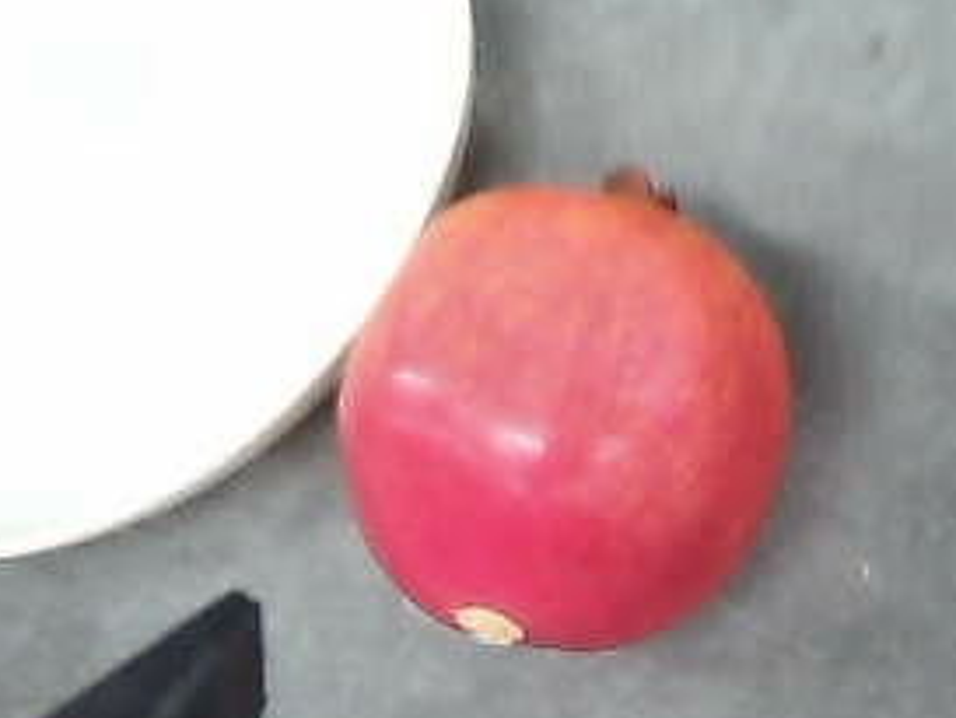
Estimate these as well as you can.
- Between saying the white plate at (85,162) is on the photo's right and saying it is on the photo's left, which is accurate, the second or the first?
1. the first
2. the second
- 2
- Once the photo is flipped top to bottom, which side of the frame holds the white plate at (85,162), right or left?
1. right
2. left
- 2
